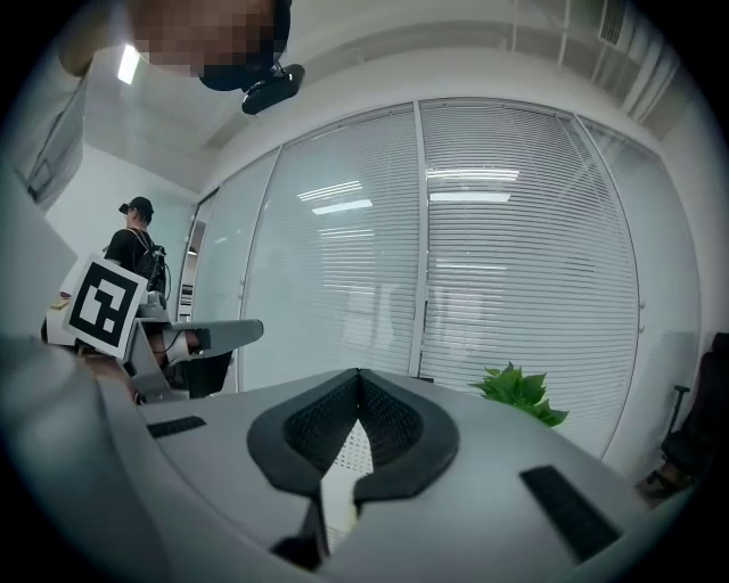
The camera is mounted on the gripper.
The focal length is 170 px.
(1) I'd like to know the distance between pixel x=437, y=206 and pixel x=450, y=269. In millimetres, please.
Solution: About 270 mm.
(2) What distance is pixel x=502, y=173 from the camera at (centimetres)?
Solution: I'd estimate 54.4 cm.
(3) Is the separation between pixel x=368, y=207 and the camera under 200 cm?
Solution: yep
